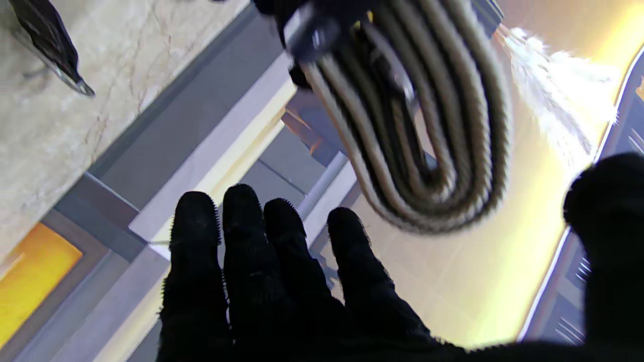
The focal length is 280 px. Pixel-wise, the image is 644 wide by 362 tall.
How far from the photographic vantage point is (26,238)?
32.0cm

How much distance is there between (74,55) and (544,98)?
0.661 m

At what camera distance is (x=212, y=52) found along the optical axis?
39.2 cm

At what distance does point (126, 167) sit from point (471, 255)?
0.505 metres

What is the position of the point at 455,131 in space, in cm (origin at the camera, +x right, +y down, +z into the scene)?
(4.4, -1.6, 9.1)

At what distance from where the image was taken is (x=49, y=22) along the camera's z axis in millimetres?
139

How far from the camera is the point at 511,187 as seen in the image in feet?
1.505

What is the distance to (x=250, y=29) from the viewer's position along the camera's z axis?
0.408 metres

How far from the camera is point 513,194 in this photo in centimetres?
45.8

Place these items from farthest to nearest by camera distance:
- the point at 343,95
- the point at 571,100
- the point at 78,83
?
the point at 571,100
the point at 78,83
the point at 343,95

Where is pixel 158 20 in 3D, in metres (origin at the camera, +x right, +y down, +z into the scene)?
(-0.160, -0.158, 0.268)

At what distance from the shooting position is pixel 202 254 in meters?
0.099

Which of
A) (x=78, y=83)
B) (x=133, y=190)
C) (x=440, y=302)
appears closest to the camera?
(x=78, y=83)

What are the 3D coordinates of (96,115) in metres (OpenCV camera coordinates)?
(-0.236, -0.069, 0.285)

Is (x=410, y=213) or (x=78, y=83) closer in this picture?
(x=410, y=213)

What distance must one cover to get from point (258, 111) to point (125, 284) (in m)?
0.275

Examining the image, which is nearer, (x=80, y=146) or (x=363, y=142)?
(x=363, y=142)

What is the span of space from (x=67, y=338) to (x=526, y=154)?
708mm

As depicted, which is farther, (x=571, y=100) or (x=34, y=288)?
(x=571, y=100)

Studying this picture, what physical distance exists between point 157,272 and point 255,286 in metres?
0.314

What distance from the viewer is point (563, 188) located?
1.577ft

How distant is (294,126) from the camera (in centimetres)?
39.4

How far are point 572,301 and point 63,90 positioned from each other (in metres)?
0.720
